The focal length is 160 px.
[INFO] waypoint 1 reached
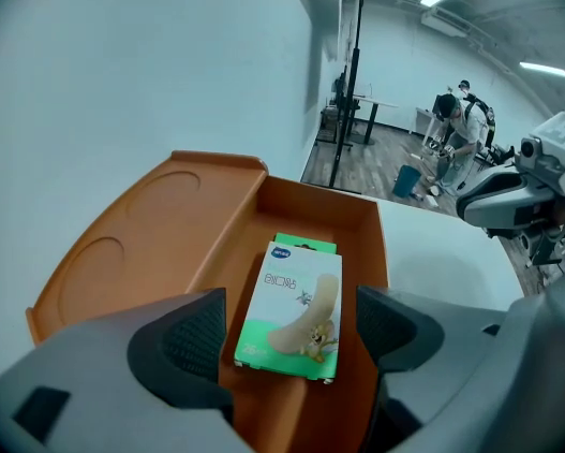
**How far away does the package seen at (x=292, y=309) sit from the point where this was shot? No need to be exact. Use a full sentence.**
The distance from the camera to the package seen at (x=292, y=309) is 12 cm.

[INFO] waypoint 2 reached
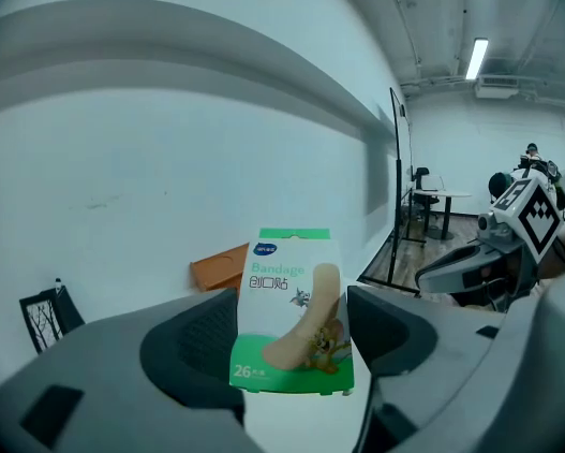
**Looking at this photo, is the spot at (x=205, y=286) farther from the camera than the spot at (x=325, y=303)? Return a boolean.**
True

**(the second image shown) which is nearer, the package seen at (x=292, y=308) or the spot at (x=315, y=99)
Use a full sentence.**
Between the spot at (x=315, y=99) and the package seen at (x=292, y=308), the nearer to the camera turns out to be the package seen at (x=292, y=308).

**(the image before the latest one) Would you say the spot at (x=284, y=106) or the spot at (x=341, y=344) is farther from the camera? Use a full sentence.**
Between the spot at (x=284, y=106) and the spot at (x=341, y=344), the object deeper in the scene is the spot at (x=284, y=106).

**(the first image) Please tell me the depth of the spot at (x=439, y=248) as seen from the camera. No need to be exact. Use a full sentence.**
Looking through the camera, the spot at (x=439, y=248) is about 19 cm away.

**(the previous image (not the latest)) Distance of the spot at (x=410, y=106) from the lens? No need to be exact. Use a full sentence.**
The spot at (x=410, y=106) lies at roughly 268 cm from the camera.

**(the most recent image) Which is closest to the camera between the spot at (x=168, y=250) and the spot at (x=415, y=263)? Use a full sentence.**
Checking the spot at (x=168, y=250) against the spot at (x=415, y=263), the one with less depth is the spot at (x=168, y=250).

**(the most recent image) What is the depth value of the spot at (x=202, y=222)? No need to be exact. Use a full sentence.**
The camera depth at the spot at (x=202, y=222) is 50 cm.

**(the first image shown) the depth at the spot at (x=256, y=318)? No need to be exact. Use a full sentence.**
The camera sees the spot at (x=256, y=318) at a depth of 12 cm.

